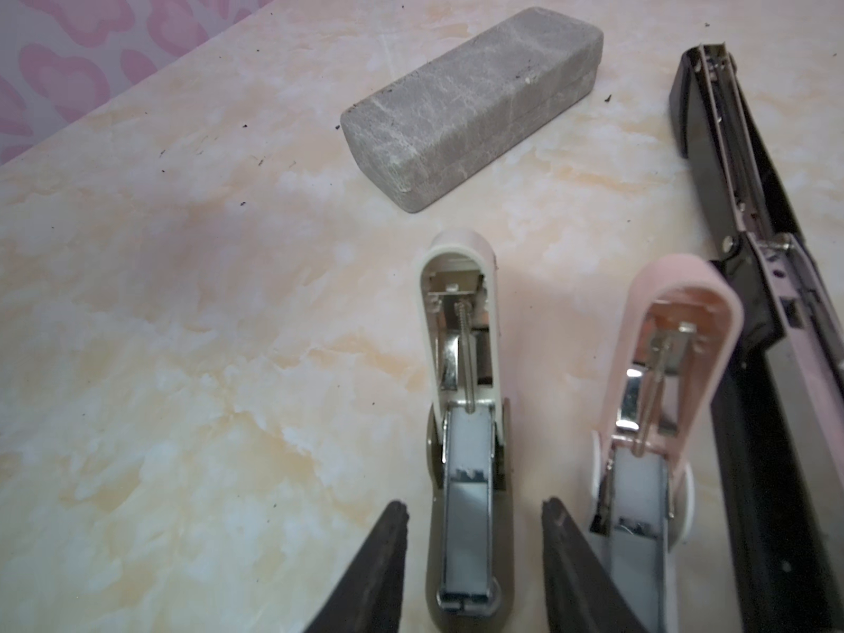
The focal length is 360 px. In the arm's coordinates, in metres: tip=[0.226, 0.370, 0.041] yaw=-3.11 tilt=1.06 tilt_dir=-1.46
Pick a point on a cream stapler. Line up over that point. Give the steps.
Cream stapler: at (464, 428)
Spot straight below the gripper: (474, 525)
Error right in the picture ≈ -0.002 m
Error up in the picture ≈ 0.025 m
Picture right, in the arm's axes = (cos(yaw), sin(yaw)) = (cos(-3.11), sin(-3.11)) = (-1.000, -0.032)
Picture up, in the arm's axes = (-sin(yaw), cos(yaw)) = (0.032, -1.000)
Move = error right × picture right + error up × picture up = -0.002 × (-1.000, -0.032) + 0.025 × (0.032, -1.000) = (0.003, -0.025) m
New position = tip + move = (0.226, 0.370) + (0.003, -0.025) = (0.229, 0.345) m
Distance to move = √(0.003² + (-0.025)²) = 0.025 m
Lined up to begin with (within 0.02 m)? 0.025 ≥ 0.02, so no
